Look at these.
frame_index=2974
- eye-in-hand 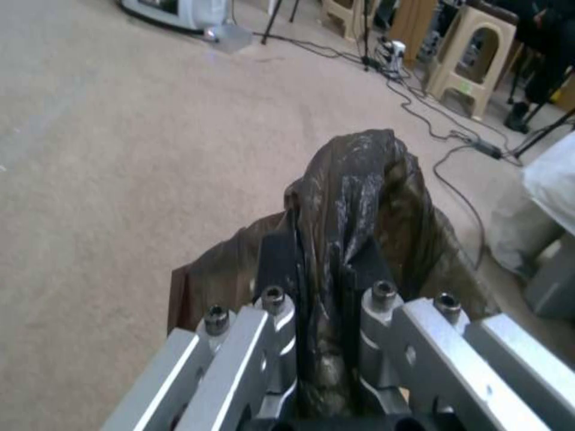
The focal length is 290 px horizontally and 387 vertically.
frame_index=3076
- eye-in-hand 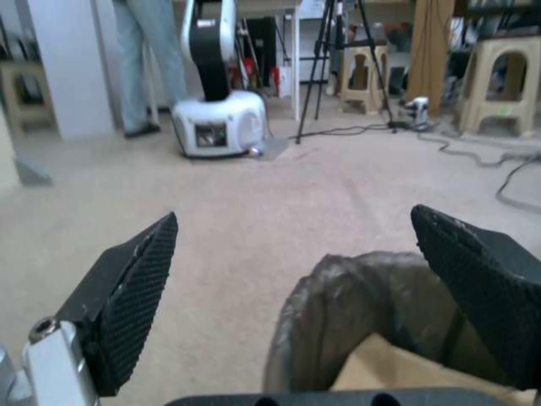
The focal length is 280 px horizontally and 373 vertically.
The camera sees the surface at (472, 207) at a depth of 38 in.
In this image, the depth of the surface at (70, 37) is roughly 73 in.
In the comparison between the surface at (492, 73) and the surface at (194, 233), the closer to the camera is the surface at (194, 233).
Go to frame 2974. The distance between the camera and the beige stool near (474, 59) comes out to 73 in.
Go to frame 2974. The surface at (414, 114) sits 62 in from the camera.
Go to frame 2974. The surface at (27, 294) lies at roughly 17 in from the camera.
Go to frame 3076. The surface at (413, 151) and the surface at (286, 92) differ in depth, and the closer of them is the surface at (413, 151).
